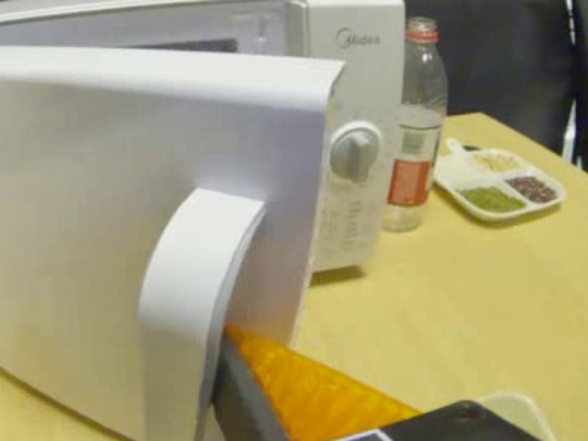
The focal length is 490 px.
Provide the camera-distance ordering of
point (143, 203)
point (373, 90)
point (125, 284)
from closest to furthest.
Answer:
point (143, 203) → point (125, 284) → point (373, 90)

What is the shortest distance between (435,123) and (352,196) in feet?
0.49

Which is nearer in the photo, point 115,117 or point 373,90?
point 115,117

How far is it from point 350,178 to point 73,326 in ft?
0.84

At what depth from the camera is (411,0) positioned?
878 mm

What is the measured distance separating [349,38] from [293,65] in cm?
22.0

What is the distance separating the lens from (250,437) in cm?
10.9

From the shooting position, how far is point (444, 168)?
666mm

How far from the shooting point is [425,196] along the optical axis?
54.4cm

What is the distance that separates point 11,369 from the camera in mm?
273

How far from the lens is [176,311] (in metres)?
0.12

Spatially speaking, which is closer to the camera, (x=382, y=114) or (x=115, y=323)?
(x=115, y=323)

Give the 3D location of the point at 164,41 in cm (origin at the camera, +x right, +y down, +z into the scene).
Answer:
(-7.7, -12.7, 27.7)

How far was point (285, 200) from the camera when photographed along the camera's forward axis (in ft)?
0.43

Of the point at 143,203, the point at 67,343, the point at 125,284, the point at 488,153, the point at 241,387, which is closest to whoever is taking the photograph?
the point at 241,387

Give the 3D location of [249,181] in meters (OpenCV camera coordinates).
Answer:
(-0.012, -0.012, 0.130)

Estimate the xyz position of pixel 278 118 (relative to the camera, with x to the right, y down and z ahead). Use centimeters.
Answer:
(-0.3, -2.8, 11.9)

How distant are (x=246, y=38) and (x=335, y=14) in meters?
0.07

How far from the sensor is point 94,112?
133mm

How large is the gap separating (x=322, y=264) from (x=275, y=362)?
326 mm

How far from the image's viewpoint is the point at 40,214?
0.17 metres

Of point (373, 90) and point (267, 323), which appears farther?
point (373, 90)

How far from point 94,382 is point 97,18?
0.24 metres
